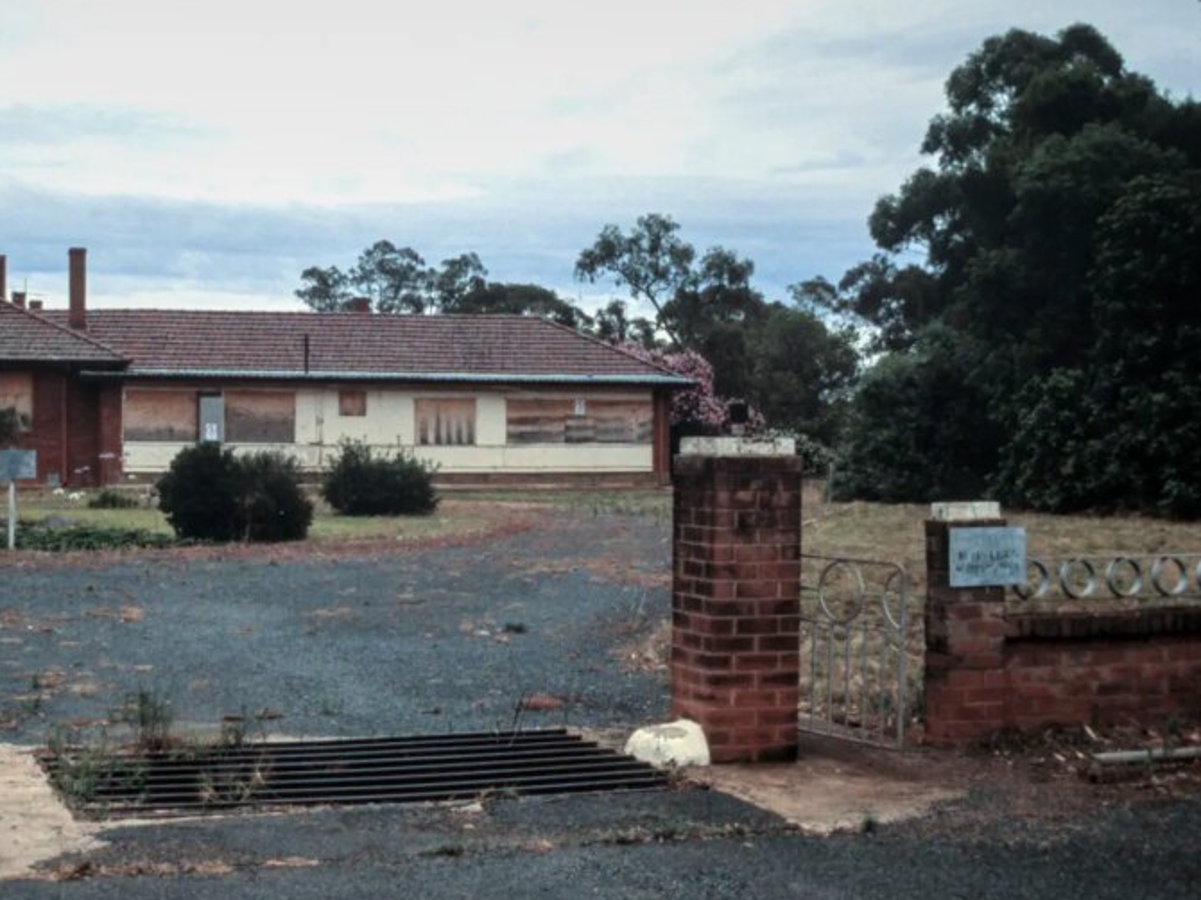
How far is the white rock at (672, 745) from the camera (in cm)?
766.8
